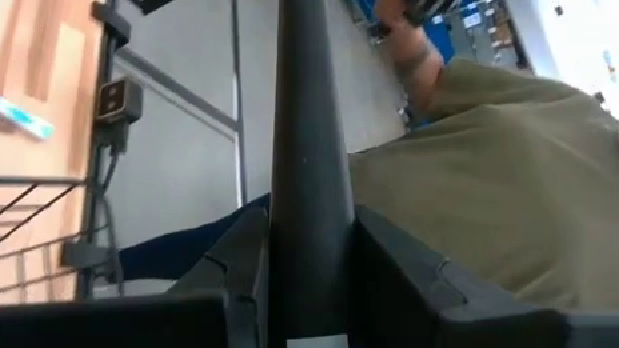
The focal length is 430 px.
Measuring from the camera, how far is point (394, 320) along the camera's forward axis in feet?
0.249

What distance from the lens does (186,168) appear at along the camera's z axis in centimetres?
188.3

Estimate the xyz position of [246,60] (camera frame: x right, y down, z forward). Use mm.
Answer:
(-404, -720, 2690)

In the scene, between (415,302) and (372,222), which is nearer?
(415,302)

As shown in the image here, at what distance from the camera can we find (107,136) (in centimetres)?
46.9

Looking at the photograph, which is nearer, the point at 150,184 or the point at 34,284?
the point at 34,284

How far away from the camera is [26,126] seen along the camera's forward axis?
0.393 metres

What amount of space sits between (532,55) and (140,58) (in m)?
4.352

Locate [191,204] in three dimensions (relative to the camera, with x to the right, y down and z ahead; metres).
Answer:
(-0.514, 0.132, 1.855)

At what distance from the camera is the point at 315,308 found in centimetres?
8.4

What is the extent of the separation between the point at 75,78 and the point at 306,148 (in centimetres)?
46.5

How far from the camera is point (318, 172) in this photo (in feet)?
0.313

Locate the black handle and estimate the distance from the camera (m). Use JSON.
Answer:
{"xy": [307, 243], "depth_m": 0.089}

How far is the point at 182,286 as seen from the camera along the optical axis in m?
0.066

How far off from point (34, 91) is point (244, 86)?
222.2cm

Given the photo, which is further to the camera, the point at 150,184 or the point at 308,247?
the point at 150,184

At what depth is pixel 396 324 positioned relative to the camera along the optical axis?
7.5 cm

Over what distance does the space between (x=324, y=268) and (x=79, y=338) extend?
2.23 inches

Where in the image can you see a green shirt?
[520,202]
